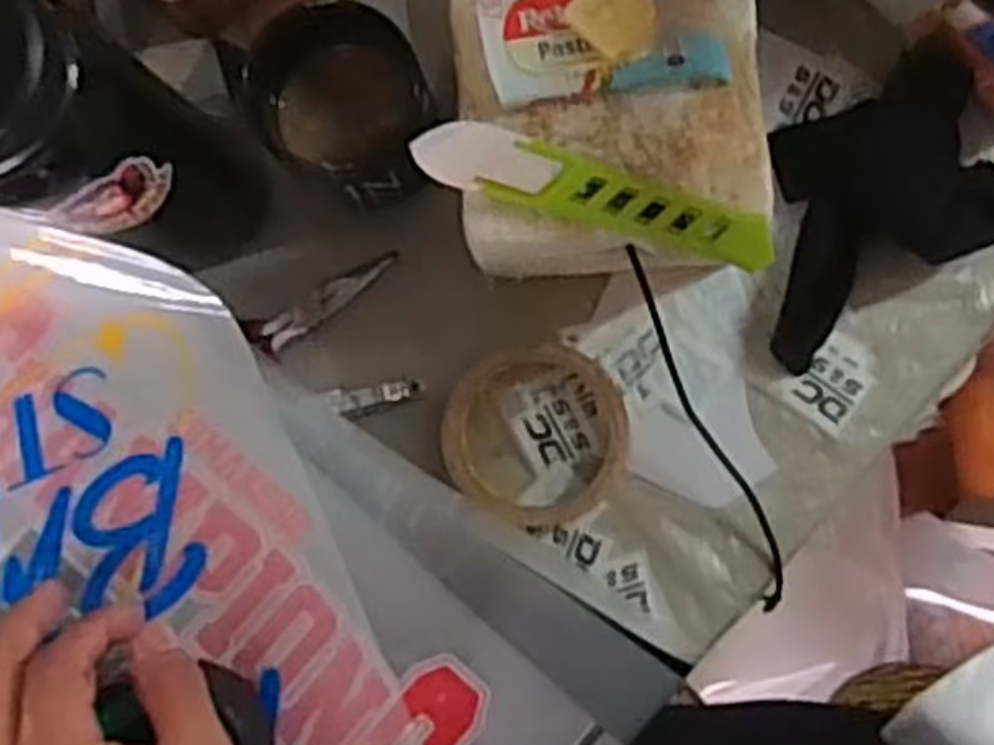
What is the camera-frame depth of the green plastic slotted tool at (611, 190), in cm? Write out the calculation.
Edges: (415, 138), (774, 253)
Physical size across the line of sight ≈ 16.3 cm
Size in the image = sqrt((774 - 415)^2 + (253 - 138)^2) = 377 px
Focal length ≈ 1100 px
Depth = focal length * physical size / size in the image = 1100 * 16.3 / 377 = 47.6 cm
